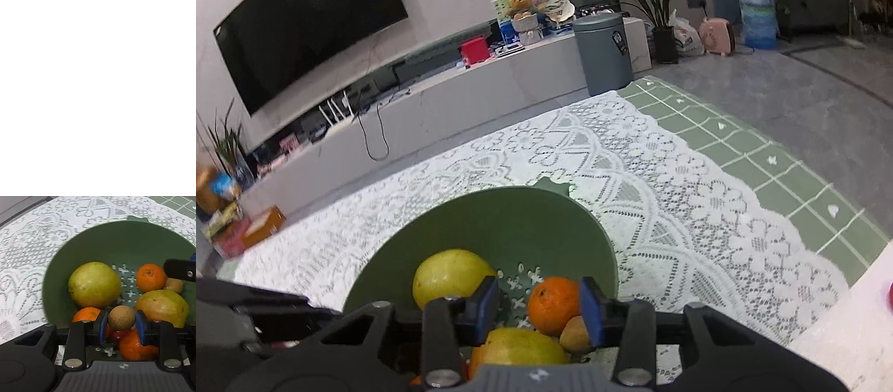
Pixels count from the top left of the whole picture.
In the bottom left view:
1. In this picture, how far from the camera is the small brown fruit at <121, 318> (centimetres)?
roughly 14.6 cm
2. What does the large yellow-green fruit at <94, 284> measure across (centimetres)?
roughly 7.0 cm
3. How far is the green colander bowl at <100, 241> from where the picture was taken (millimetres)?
roughly 242 mm
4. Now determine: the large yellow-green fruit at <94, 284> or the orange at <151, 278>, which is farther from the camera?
the orange
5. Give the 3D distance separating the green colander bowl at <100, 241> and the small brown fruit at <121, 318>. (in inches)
roughly 5.2 in
